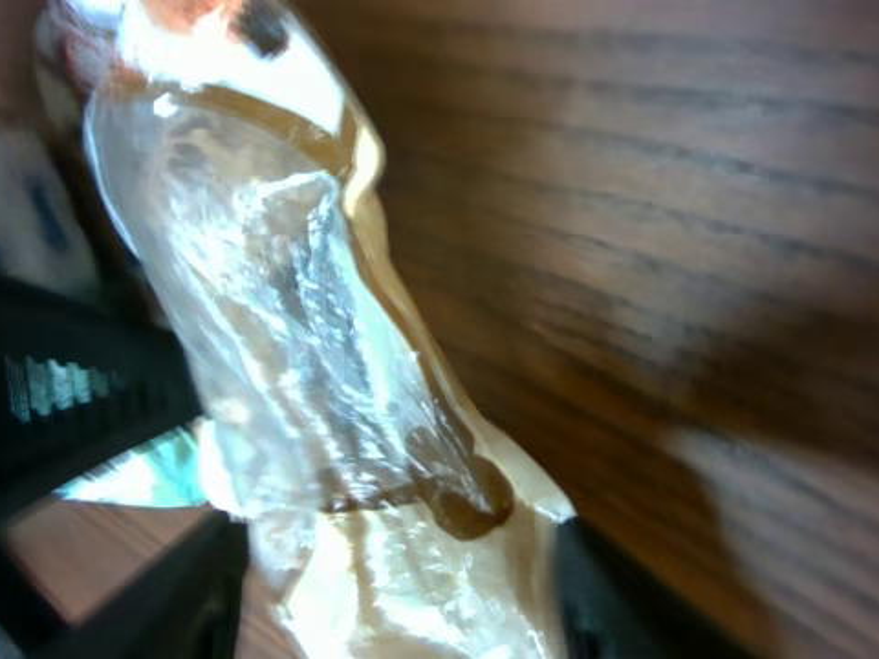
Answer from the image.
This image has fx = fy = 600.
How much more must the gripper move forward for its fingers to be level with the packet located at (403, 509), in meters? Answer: 0.020
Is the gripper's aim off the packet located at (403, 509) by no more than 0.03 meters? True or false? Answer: True.
